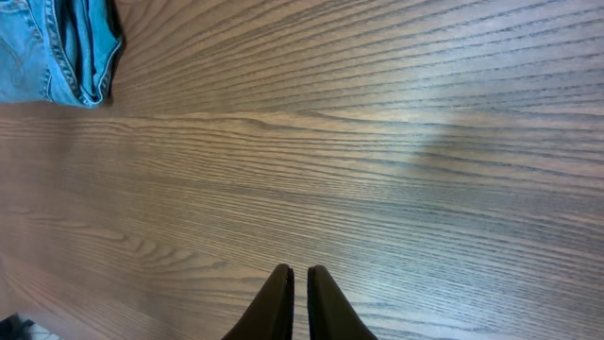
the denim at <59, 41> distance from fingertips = 17 inches
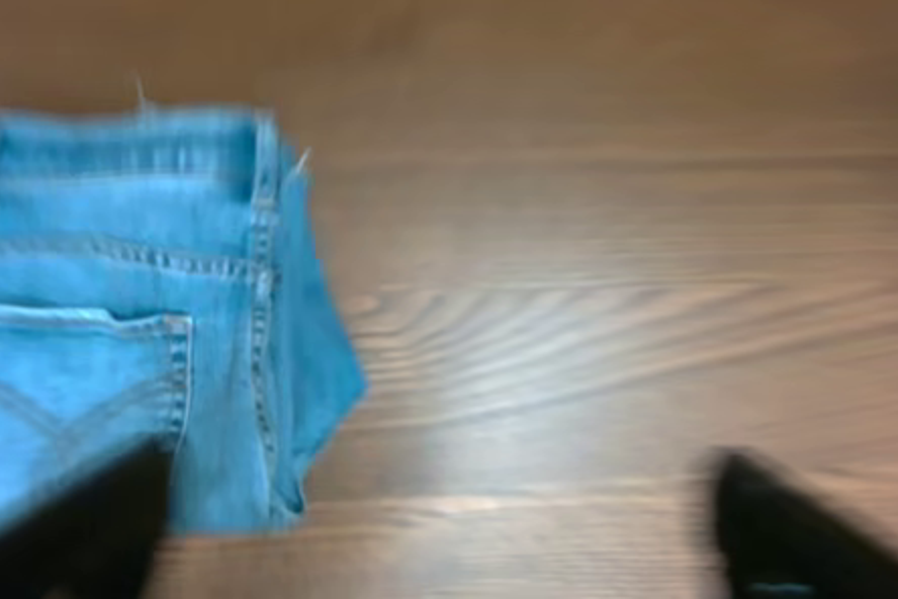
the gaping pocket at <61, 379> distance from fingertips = 13 inches
